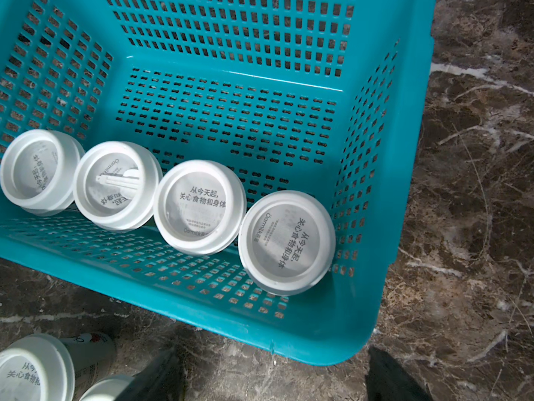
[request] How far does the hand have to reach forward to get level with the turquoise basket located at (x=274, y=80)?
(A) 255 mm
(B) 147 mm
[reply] A
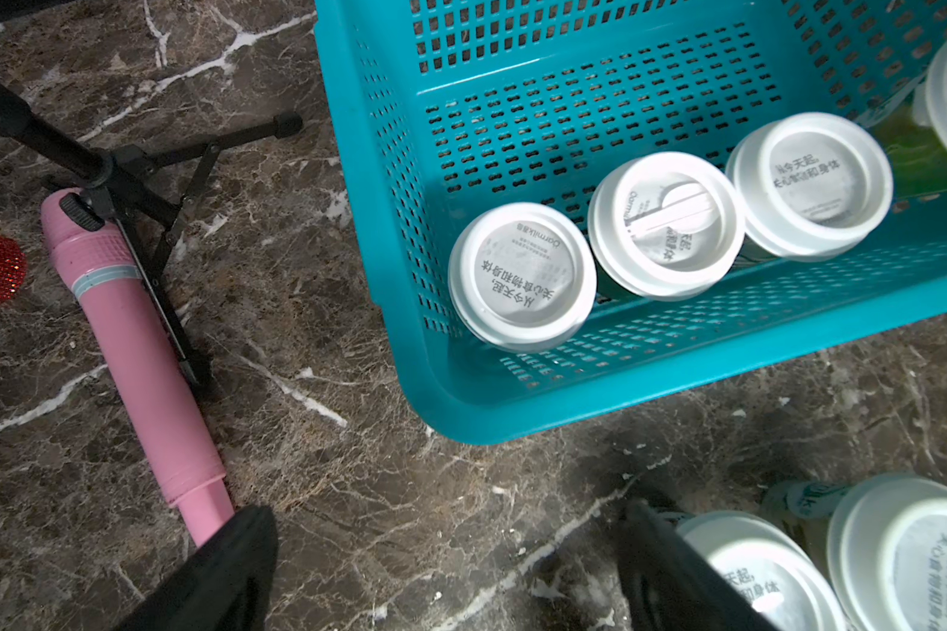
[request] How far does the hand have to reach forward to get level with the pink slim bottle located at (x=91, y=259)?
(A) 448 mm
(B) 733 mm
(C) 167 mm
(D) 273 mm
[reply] C
